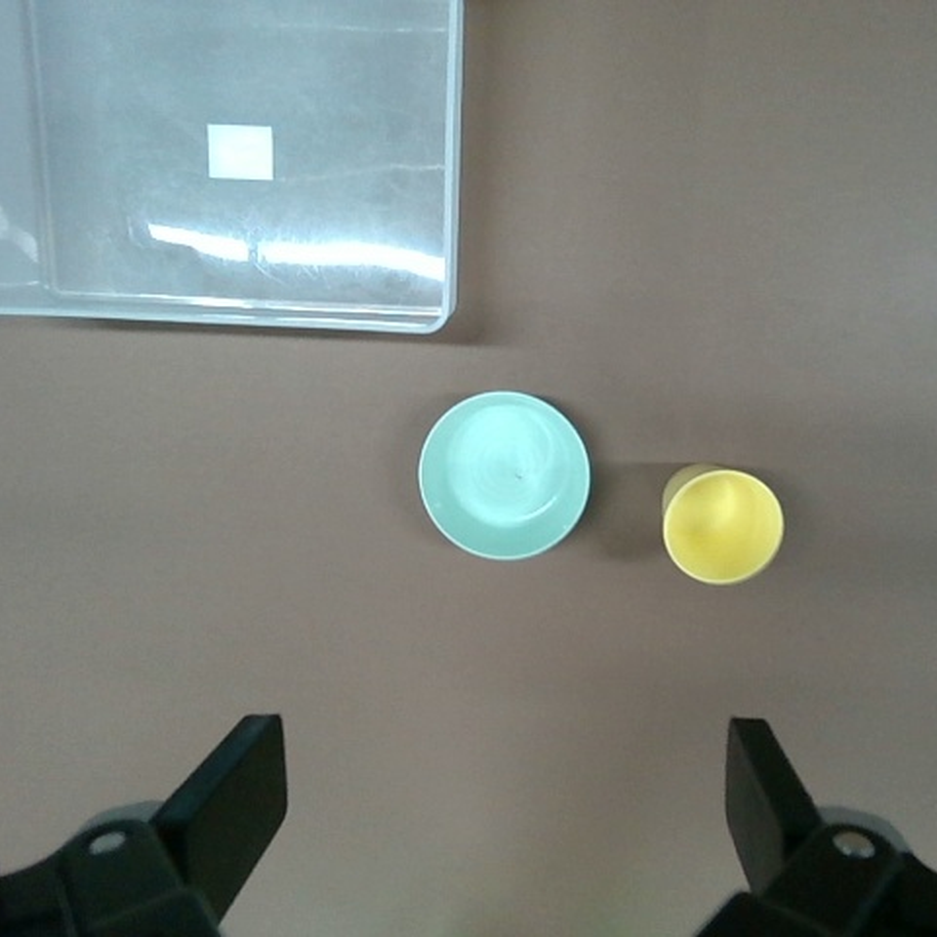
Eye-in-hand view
the shallow mint-green round bowl width estimate (cm) = 12.2
the small yellow plastic cup distance to camera (cm) = 54.0
the white label est. width (cm) = 4.4
